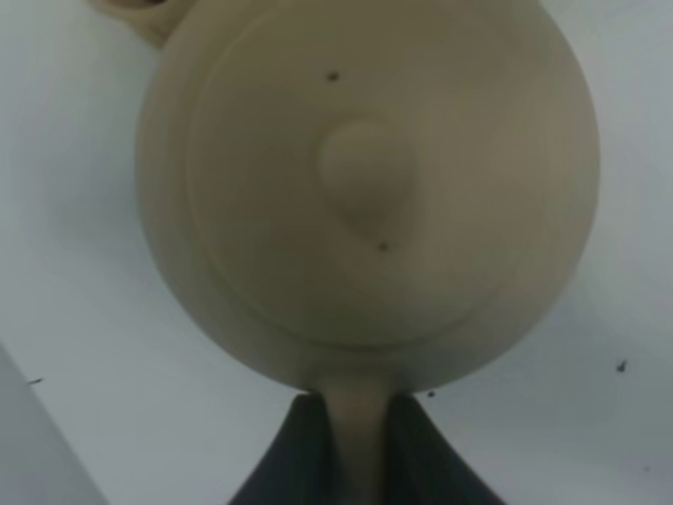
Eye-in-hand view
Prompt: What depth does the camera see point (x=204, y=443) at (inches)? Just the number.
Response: 11.2

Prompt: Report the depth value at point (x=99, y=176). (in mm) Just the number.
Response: 256

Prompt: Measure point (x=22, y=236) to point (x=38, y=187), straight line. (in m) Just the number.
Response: 0.025

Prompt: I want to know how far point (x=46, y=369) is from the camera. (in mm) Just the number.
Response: 294

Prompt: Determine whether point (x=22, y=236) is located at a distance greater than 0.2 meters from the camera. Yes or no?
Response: Yes.

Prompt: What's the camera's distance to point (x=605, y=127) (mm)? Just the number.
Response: 187

